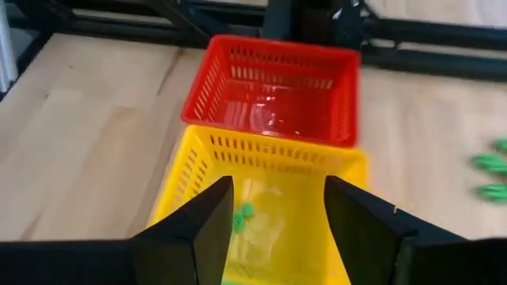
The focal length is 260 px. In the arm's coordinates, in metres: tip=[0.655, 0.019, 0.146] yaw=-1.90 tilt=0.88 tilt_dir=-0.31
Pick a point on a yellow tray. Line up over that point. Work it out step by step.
Yellow tray: pixel (261, 170)
Going straight down, the gripper lands at: (273, 239)
Error right in the image: about -0.009 m
Error up in the image: about 0.064 m
Image right, in the arm's axes = (cos(yaw), sin(yaw)) = (cos(-1.90), sin(-1.90)) = (-0.323, -0.946)
Image up, in the arm's axes = (-sin(yaw), cos(yaw)) = (0.946, -0.323)
Move = error right * image right + error up * image up = -0.009 * (-0.323, -0.946) + 0.064 * (0.946, -0.323) = (0.063, -0.012) m
New position = tip + move = (0.655, 0.019) + (0.063, -0.012) = (0.718, 0.007) m
Distance to move = sqrt(0.063^2 + (-0.012)^2) = 0.064 m
Lined up before the move (within 0.02 m)? 0.064 >= 0.02, so no
